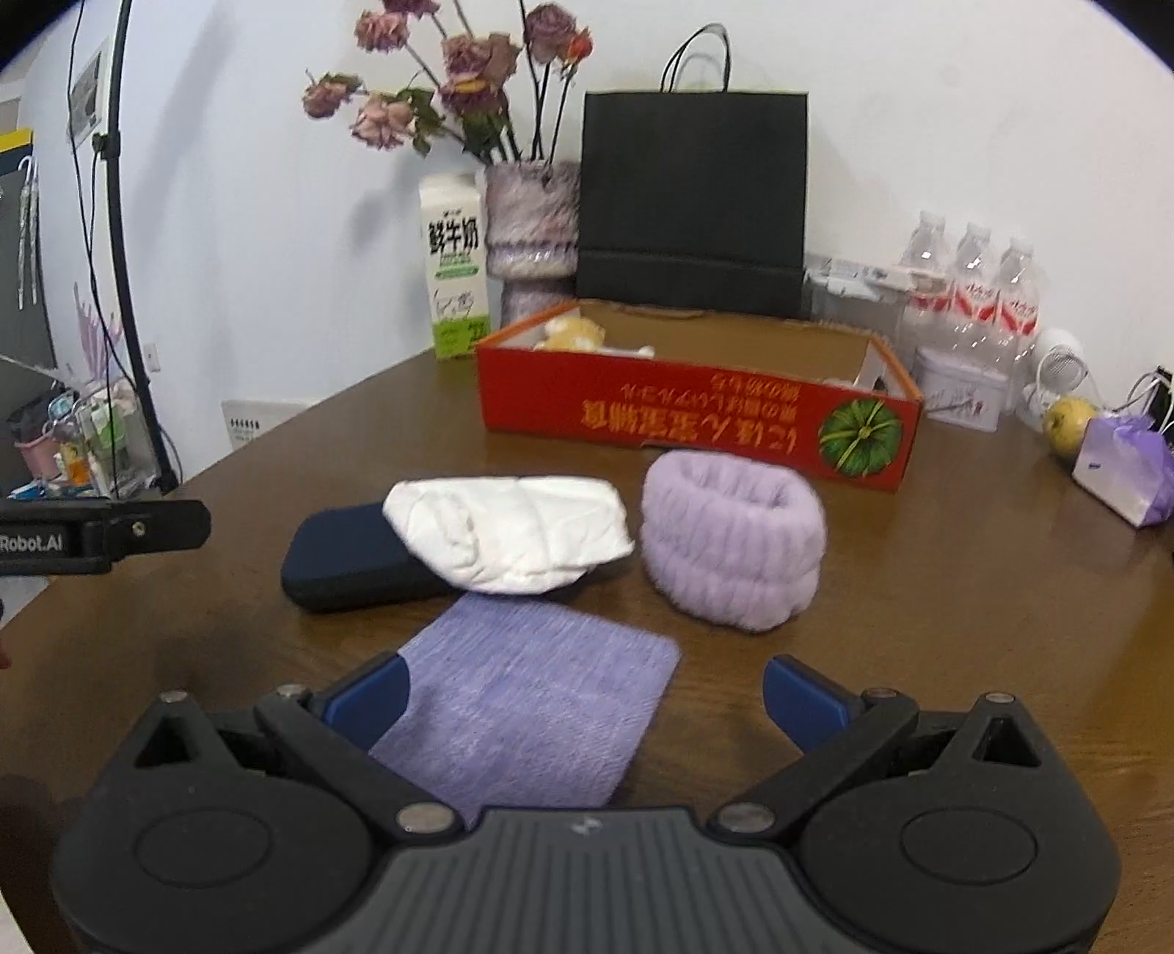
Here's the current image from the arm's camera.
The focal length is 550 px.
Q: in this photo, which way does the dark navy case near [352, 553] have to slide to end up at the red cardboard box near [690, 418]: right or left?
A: Right
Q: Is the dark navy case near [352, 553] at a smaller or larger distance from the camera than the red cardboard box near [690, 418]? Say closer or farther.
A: Closer
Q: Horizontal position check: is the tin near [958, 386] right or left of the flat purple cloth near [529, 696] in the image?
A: Right
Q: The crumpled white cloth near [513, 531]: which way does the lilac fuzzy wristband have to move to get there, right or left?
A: Left
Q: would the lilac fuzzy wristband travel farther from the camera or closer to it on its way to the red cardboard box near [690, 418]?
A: Farther
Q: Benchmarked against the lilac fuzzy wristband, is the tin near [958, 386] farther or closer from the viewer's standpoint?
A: Farther
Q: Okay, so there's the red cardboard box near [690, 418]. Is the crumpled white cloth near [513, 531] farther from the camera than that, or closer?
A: Closer
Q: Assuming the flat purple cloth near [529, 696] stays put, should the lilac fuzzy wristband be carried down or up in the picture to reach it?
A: Down
